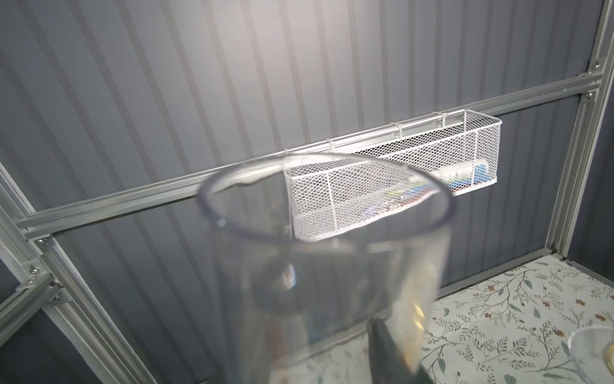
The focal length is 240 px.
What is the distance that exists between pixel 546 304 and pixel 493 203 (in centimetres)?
25.3

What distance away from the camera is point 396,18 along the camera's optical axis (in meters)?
0.41

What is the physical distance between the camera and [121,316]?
0.51m

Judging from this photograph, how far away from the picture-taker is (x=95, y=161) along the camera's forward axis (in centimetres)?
40.6

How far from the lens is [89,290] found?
47.2 centimetres

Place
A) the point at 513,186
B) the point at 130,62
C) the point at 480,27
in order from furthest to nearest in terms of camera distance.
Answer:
the point at 513,186 → the point at 480,27 → the point at 130,62

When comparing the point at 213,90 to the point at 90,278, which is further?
the point at 90,278

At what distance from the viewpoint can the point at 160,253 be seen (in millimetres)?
478

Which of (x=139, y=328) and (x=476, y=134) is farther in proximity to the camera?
(x=139, y=328)

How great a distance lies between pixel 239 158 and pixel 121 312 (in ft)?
1.29

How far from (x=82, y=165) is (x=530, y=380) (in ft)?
2.92

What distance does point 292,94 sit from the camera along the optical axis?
0.43 metres

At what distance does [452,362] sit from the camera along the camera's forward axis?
0.227 feet

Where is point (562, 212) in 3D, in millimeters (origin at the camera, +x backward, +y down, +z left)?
(-660, 57, -757)

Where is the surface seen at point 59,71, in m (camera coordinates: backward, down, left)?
(-0.359, -0.163, 0.358)

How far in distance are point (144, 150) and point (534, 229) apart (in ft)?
3.35

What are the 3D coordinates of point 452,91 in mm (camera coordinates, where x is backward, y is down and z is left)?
(-483, -197, -308)

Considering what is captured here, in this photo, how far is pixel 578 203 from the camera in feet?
2.07

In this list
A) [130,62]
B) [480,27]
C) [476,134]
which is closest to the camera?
[130,62]

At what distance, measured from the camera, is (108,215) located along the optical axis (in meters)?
0.42

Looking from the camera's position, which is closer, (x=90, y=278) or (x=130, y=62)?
(x=130, y=62)

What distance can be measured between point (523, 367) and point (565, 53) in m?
0.64

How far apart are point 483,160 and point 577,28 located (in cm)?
38.6
